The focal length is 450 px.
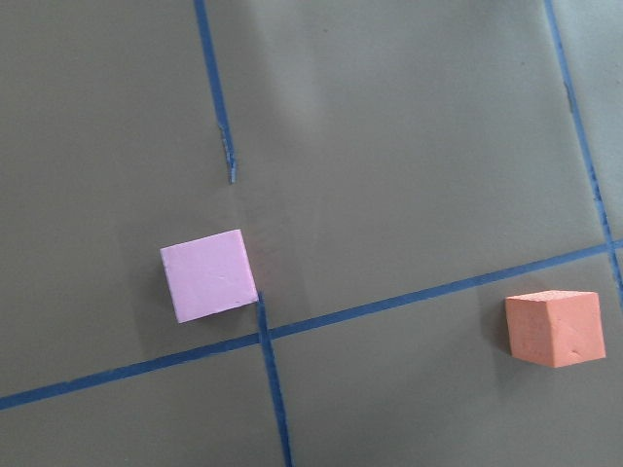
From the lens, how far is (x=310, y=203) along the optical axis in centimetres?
43.7

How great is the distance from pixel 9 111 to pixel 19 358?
0.21 m

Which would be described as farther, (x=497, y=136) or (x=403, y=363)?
(x=497, y=136)

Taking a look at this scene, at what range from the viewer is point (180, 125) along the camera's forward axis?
16.41 inches

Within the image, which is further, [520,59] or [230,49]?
[520,59]

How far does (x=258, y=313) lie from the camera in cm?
41.5

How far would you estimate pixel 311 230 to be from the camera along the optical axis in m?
0.43

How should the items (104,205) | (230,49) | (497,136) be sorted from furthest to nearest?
(497,136), (230,49), (104,205)

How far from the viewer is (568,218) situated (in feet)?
1.64

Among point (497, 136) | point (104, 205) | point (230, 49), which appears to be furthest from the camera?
point (497, 136)

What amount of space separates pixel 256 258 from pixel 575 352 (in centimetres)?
30.6

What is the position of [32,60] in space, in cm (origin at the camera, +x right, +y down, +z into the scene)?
(-24.5, -15.4, 39.5)

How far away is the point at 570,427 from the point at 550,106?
13.76 inches

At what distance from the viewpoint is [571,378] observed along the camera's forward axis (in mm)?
480

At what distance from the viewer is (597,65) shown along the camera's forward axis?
1.738 feet

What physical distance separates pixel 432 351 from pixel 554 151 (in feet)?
0.87

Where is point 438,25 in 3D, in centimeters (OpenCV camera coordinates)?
(13.6, -22.7, 48.8)

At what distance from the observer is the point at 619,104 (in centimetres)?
53.1

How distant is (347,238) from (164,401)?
0.22m

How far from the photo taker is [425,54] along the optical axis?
481mm

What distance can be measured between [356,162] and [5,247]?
32.0 cm

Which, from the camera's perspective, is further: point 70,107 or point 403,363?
point 403,363

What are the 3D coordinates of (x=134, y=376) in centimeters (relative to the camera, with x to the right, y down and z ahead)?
(-15.2, 12.0, 38.7)
